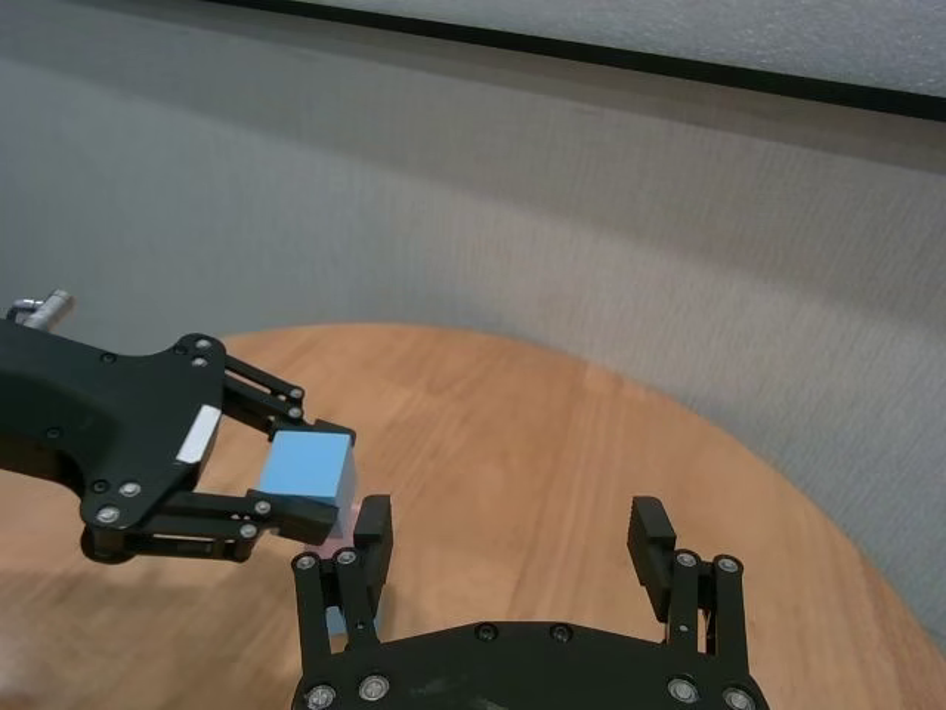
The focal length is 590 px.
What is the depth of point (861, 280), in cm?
38.1
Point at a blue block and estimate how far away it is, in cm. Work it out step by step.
Pixel: (311, 465)
Edge pixels: (262, 473), (354, 488)
Size in the image = √((354 − 262)² + (488 − 473)²) = 93 px
Physical size ≈ 3.6 cm
Distance from the camera = focal length × physical size ÷ size in the image = 590 × 3.6 ÷ 93 = 22.8 cm
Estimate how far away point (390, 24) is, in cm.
46.9
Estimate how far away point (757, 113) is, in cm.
37.5
